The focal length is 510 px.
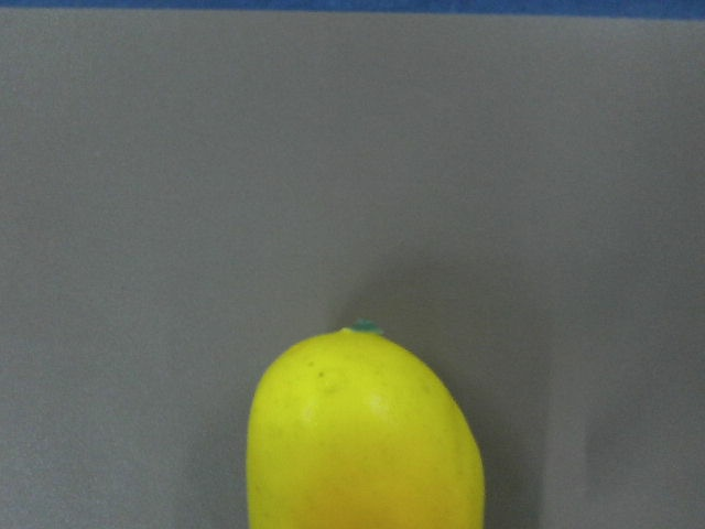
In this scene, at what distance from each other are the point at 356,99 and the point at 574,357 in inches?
4.31

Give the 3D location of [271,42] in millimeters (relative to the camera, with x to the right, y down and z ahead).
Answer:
(-26, -72, 164)

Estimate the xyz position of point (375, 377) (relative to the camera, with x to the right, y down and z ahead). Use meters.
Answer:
(0.005, 0.027, 0.122)

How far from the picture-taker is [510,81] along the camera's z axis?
16.4cm

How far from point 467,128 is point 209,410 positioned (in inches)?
4.90

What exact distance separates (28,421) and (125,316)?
0.158 feet

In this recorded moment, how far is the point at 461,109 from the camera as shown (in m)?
0.16

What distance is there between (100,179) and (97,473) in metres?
0.10

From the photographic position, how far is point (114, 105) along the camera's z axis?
165 mm

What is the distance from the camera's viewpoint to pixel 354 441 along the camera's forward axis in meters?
0.12

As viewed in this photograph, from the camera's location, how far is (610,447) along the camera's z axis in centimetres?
16.7

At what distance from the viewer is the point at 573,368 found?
0.17 meters

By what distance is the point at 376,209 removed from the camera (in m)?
0.17

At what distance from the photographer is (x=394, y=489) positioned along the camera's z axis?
116 mm

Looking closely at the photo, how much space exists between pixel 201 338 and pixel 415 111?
10.1 centimetres

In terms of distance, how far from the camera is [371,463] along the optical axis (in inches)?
4.57

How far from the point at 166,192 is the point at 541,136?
0.401 feet

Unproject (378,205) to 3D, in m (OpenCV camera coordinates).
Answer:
(0.008, -0.020, 0.165)
